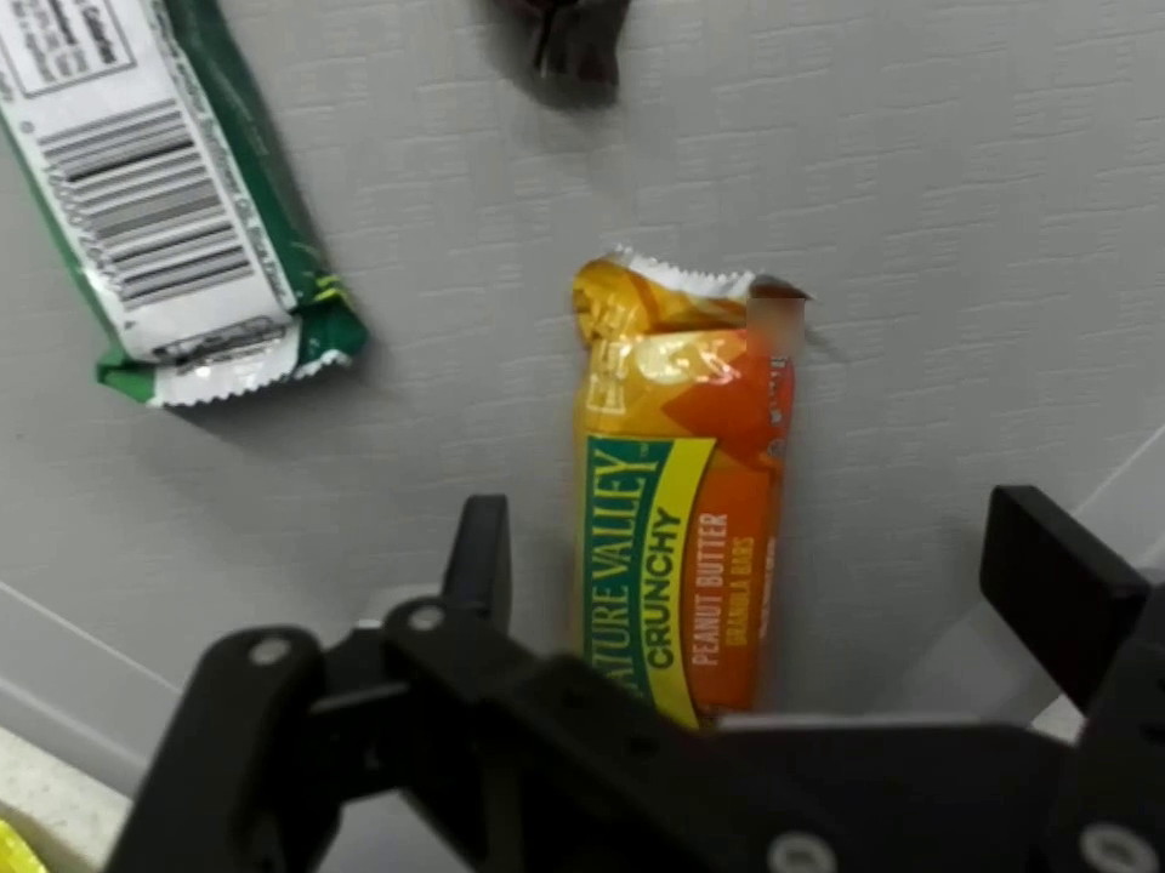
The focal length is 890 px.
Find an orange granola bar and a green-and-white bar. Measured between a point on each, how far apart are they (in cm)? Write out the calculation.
Orange granola bar: pixel (682, 485), depth ~ 17.1 cm
Green-and-white bar: pixel (147, 220), depth ~ 15.5 cm
Gap in the image plane ~ 10.7 cm
Depth gap = 17.1 - 15.5 = 1.6 cm
Distance = sqrt(gap in the image plane**2 + depth gap**2) = sqrt(10.7**2 + 1.6**2) = 10.8 cm
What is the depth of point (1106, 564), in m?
0.127
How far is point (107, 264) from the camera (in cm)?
15.7
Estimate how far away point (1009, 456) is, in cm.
19.7
